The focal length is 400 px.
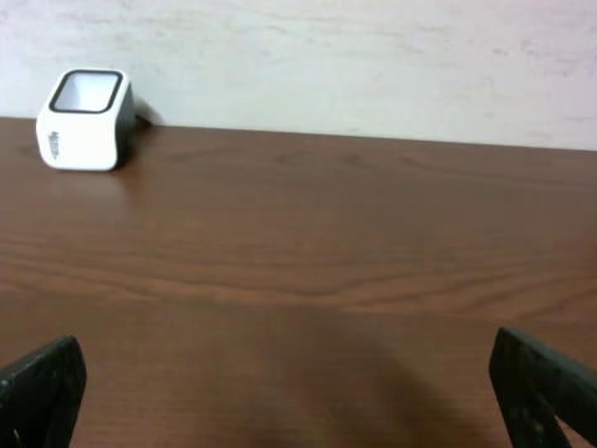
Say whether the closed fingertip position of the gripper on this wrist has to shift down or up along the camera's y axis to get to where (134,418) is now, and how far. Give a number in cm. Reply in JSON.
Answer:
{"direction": "down", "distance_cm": 8.0}

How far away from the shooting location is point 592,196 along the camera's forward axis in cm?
48.7

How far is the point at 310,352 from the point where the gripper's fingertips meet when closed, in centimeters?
19.2

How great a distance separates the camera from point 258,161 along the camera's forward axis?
50.4 centimetres

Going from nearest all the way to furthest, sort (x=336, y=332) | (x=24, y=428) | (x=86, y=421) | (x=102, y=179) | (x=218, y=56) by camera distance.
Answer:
(x=24, y=428) < (x=86, y=421) < (x=336, y=332) < (x=102, y=179) < (x=218, y=56)

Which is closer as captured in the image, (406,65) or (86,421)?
(86,421)

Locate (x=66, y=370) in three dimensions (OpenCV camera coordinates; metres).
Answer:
(-0.050, 0.031, 0.084)

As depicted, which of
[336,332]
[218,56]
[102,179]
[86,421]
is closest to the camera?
[86,421]

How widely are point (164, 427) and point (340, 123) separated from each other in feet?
1.481

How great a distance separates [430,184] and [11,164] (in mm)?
497

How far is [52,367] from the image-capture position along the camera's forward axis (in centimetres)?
8.0

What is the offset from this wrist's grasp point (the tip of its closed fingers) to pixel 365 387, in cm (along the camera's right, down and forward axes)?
(4.7, 7.0, 16.5)

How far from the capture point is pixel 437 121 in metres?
0.571

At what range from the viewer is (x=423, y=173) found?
503 millimetres

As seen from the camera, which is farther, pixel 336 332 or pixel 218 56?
pixel 218 56

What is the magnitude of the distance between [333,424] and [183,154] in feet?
1.231

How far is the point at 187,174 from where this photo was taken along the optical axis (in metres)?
0.465

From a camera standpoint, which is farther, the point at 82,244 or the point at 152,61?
the point at 152,61

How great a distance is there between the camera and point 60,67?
0.530 metres

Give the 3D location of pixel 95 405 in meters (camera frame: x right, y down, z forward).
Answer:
(-0.123, 0.109, 0.237)

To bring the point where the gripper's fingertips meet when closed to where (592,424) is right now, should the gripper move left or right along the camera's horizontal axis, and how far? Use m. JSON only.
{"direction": "right", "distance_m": 0.052}

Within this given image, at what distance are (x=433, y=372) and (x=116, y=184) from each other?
0.366 metres

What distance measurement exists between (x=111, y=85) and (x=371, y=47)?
32.5cm

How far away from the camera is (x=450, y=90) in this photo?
0.548m

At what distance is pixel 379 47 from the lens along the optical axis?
0.517 m

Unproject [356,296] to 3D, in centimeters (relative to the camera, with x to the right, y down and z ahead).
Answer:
(4.6, 5.8, 32.5)

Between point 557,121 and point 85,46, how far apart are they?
2.132ft
